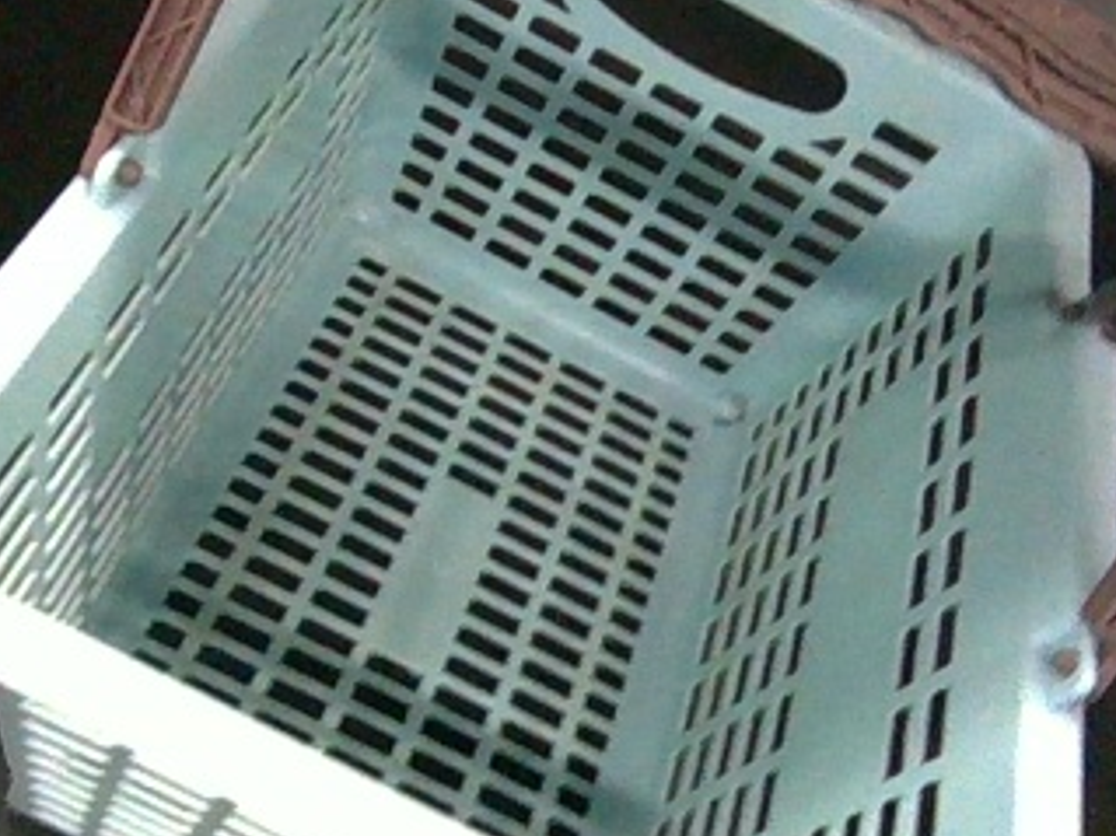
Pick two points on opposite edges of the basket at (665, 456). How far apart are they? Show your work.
Actual size ≈ 28.3 cm
Edge pixels: (84, 166), (1113, 680)
Apparent size = sqrt((1113 - 84)^2 + (680 - 166)^2) = 1150 px
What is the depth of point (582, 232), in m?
0.60
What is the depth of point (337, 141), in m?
0.56
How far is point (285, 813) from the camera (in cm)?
26.4
